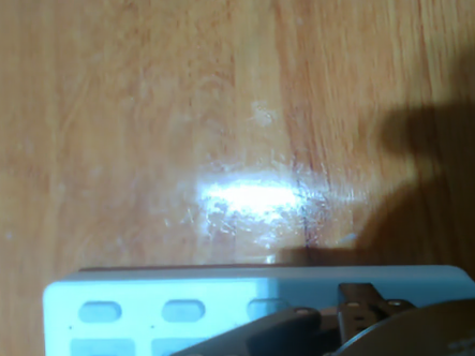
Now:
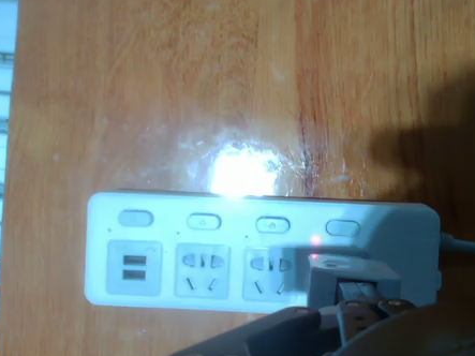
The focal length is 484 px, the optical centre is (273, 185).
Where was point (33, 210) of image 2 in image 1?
out of view
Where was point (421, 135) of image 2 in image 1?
[445, 176]
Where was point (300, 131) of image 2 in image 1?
[295, 182]
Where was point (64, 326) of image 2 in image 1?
out of view
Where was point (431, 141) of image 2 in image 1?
[457, 182]
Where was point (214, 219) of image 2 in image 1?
[196, 306]
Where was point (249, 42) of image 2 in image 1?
[224, 79]
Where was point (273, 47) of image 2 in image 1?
[254, 83]
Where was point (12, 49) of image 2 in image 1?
out of view
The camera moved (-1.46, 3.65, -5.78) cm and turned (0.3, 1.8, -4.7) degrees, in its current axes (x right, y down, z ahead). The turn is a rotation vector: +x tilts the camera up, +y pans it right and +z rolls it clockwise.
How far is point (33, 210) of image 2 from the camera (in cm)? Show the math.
In image 1: out of view, so can't triangulate
Depth by eye ≈ 33.4 cm
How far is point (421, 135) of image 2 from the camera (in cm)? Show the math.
In image 1: (445, 176)
Lens distortion: small
Without the rotation = (445, 176) rotated by (-0.3, -1.8, 4.7) degrees = (428, 192)
Disparity in y = 192 - 135 = 57 px
Pixels from centre = 192 - 185 = 7 px
Depth = (focal length · move down - pixels from centre · move ahead) / disparity = (484 · 3.65 - 7 · (-5.78)) / 57 = (1766.6 - (-40.46)) / 57 = 1807.06 / 57 = 31.7 cm
